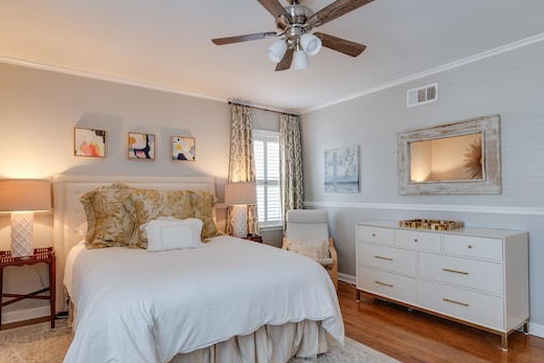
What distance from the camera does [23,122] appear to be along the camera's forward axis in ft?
10.7

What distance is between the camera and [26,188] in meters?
2.90

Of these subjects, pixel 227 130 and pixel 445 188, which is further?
pixel 227 130

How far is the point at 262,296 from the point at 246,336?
29cm

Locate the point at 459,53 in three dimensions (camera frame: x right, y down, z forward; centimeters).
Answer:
(180, -122, 319)

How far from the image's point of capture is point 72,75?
11.6 ft

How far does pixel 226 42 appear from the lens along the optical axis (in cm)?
220

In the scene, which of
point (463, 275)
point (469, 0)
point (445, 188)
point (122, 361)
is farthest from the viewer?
point (445, 188)

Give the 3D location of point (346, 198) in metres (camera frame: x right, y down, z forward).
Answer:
(1.04, 0.23, 4.57)

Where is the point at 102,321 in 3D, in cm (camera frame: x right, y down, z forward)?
(-82, 68, 159)

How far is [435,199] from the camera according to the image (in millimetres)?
3557

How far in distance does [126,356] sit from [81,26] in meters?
2.45

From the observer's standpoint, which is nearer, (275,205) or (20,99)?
(20,99)

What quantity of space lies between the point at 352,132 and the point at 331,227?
1387mm

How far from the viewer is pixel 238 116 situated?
4.59 metres

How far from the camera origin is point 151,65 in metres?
3.41

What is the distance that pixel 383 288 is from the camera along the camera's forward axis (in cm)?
349

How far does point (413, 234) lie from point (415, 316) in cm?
83

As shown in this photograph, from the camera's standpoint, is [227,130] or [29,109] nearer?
[29,109]

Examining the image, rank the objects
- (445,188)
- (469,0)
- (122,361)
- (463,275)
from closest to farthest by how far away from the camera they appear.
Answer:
1. (122,361)
2. (469,0)
3. (463,275)
4. (445,188)

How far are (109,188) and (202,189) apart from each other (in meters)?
1.20

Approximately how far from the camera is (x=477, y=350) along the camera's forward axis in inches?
100

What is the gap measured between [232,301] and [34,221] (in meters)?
2.48
